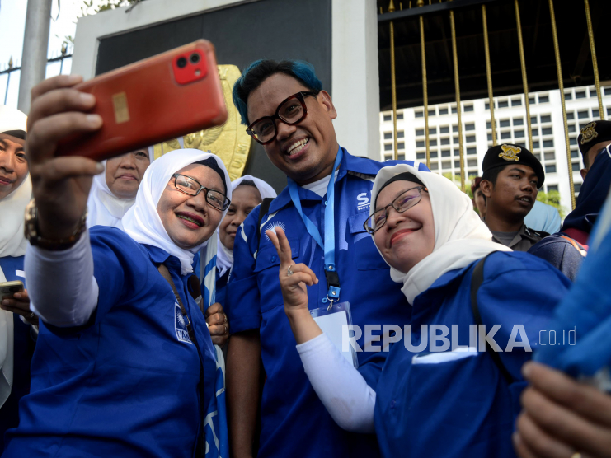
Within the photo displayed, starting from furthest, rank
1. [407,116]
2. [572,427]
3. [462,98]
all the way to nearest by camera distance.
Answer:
[407,116] > [462,98] > [572,427]

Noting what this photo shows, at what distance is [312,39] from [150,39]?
1.71 m

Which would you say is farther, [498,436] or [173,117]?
[498,436]

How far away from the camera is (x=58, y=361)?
156cm

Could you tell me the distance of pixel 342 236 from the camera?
83.5 inches

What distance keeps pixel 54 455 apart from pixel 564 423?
1347 mm

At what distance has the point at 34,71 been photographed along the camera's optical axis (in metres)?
3.55

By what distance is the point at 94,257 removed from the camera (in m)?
1.38

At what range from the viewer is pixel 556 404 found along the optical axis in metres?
0.69

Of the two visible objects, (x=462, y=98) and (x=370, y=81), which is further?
(x=462, y=98)

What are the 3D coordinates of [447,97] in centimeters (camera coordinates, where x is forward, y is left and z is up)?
(596, -166, 154)

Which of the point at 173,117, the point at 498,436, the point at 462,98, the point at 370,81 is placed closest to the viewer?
the point at 173,117

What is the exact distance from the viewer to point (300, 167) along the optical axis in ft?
7.43

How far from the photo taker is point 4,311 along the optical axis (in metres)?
2.10

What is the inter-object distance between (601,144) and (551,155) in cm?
7107

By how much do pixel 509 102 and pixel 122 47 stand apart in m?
69.0

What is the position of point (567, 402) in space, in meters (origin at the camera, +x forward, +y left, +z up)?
(0.67, -0.34, -0.23)

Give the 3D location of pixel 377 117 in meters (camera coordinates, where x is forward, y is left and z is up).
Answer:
(4.22, -0.59, 0.93)

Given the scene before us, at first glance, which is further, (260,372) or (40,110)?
(260,372)

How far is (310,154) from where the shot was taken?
88.8 inches

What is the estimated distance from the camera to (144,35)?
16.0ft

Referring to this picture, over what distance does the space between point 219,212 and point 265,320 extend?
51 centimetres

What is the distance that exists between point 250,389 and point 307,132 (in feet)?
3.77
